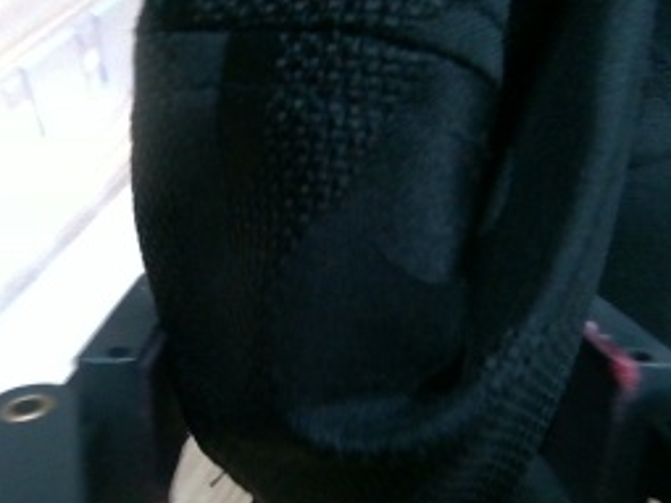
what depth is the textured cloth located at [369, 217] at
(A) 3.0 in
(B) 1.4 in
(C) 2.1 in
A
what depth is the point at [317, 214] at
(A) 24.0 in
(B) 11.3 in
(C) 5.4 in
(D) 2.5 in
D
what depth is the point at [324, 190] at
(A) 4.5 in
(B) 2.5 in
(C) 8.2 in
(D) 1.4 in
B
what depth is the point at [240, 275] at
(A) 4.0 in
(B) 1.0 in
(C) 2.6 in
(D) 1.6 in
C
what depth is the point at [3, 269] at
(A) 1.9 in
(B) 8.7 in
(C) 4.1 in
B
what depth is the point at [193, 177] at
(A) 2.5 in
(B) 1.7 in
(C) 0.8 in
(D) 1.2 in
A
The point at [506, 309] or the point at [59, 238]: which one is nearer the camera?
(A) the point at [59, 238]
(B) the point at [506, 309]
B
